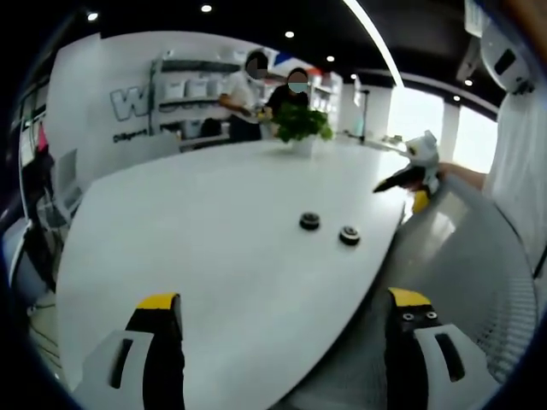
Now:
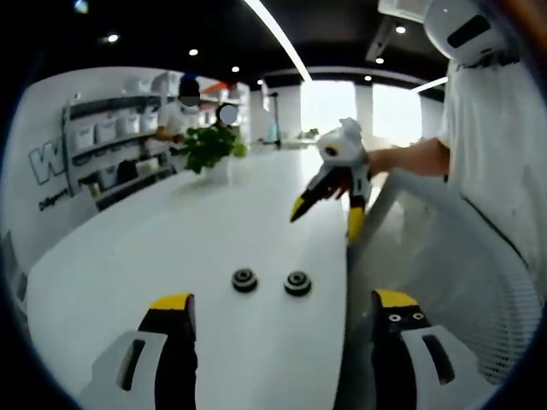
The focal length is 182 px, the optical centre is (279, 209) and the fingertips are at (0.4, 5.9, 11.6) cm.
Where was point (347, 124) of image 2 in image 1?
[427, 134]
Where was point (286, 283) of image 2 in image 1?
[342, 231]
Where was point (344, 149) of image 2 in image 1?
[421, 151]
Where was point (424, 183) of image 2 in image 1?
[465, 186]
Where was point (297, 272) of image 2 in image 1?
[352, 227]
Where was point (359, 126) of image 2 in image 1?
[435, 138]
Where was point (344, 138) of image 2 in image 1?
[422, 143]
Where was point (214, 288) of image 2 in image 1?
[283, 223]
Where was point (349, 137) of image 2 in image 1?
[426, 143]
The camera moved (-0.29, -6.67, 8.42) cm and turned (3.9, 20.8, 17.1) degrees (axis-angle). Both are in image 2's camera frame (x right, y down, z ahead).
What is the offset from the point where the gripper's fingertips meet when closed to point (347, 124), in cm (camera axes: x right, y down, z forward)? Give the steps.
Match in image 1: (427, 134)
Lens distortion: too large to triangulate
Depth by eye ≈ 25.6 cm
Right of the camera ≈ 11.0 cm
Down from the camera ≈ -13.8 cm
Offset = (right, down, depth) - fingertips = (11.0, -13.8, 25.6) - (0.4, 5.9, 11.6) = (10.6, -19.7, 14.0) cm
Would closing now pinch that exact spot? no
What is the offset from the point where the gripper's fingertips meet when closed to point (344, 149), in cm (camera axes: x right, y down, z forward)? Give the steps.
Match in image 1: (421, 151)
Lens distortion: too large to triangulate
Depth by eye ≈ 26.5 cm
Right of the camera ≈ 10.3 cm
Down from the camera ≈ -9.7 cm
Offset = (right, down, depth) - fingertips = (10.3, -9.7, 26.5) - (0.4, 5.9, 11.6) = (9.9, -15.6, 14.9) cm
Would closing now pinch that exact spot? no
